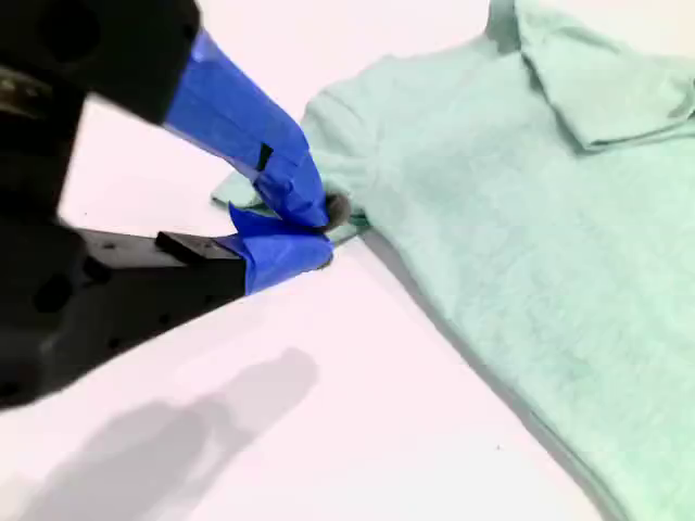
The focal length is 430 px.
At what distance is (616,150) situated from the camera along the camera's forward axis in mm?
251

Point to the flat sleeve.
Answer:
(337, 130)
